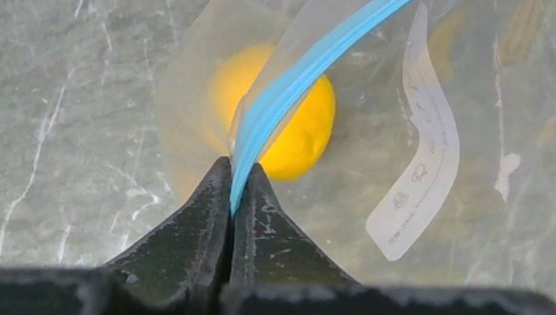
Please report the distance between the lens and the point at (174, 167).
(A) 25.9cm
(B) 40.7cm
B
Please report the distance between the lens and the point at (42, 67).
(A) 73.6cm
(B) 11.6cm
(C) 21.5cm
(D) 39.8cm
D
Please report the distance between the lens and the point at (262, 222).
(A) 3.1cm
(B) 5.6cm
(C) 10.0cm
C
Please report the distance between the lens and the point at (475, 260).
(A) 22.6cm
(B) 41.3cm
B
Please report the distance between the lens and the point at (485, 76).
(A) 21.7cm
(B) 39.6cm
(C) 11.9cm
B
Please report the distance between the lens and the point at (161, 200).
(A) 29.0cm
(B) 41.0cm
B
